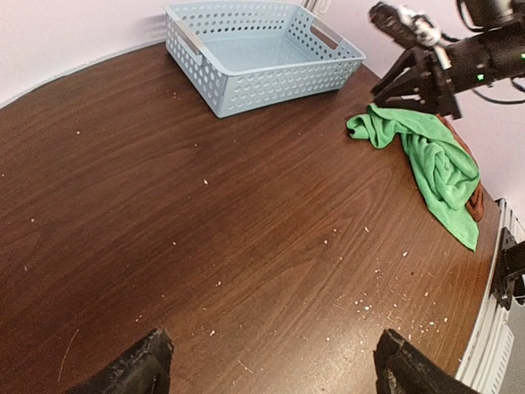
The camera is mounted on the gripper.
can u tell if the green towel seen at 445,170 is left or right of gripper My answer: right.
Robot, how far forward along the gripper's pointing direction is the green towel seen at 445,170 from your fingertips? Looks like 32.3 centimetres.
